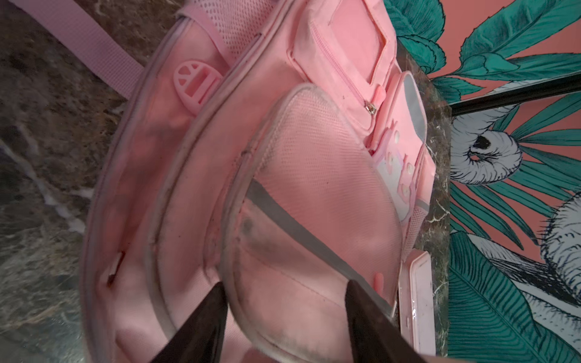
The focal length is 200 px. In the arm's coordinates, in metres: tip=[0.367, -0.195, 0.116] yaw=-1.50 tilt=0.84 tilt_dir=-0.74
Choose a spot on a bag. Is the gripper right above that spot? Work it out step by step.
Bag: at (267, 178)
Going straight down, the gripper lands at: (207, 247)
Gap right in the image: about 0.007 m
Gap up in the image: about 0.051 m
Image right, in the arm's axes = (cos(yaw), sin(yaw)) = (cos(-1.50), sin(-1.50)) = (0.071, -0.997)
Image up, in the arm's axes = (-sin(yaw), cos(yaw)) = (0.997, 0.071)
Move = gap right * image right + gap up * image up = 0.007 * (0.071, -0.997) + 0.051 * (0.997, 0.071) = (0.051, -0.003) m
Goal = tip + move = (0.367, -0.195) + (0.051, -0.003) = (0.418, -0.198) m
Distance to move = sqrt(0.051^2 + (-0.003)^2) = 0.051 m
Lined up (within 0.02 m)? 0.051 >= 0.02, so no
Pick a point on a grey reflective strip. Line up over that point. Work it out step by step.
Grey reflective strip: at (257, 193)
Going straight down, the gripper lands at: (207, 247)
Gap right in the image: about -0.001 m
Gap up in the image: about 0.043 m
Image right, in the arm's axes = (cos(yaw), sin(yaw)) = (cos(-1.50), sin(-1.50)) = (0.071, -0.997)
Image up, in the arm's axes = (-sin(yaw), cos(yaw)) = (0.997, 0.071)
Move = gap right * image right + gap up * image up = -0.001 * (0.071, -0.997) + 0.043 * (0.997, 0.071) = (0.043, 0.004) m
Goal = tip + move = (0.367, -0.195) + (0.043, 0.004) = (0.410, -0.191) m
Distance to move = sqrt(0.043^2 + 0.004^2) = 0.043 m
Lined up to begin with (within 0.02 m)? 0.043 >= 0.02, so no
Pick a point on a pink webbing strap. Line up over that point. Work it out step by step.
Pink webbing strap: at (59, 15)
Going straight down, the gripper lands at: (207, 247)
Gap right in the image: about -0.093 m
Gap up in the image: about 0.144 m
Image right, in the arm's axes = (cos(yaw), sin(yaw)) = (cos(-1.50), sin(-1.50)) = (0.071, -0.997)
Image up, in the arm's axes = (-sin(yaw), cos(yaw)) = (0.997, 0.071)
Move = gap right * image right + gap up * image up = -0.093 * (0.071, -0.997) + 0.144 * (0.997, 0.071) = (0.137, 0.103) m
Goal = tip + move = (0.367, -0.195) + (0.137, 0.103) = (0.504, -0.092) m
Distance to move = sqrt(0.137^2 + 0.103^2) = 0.171 m
Lined up to begin with (within 0.02 m)? 0.171 >= 0.02, so no
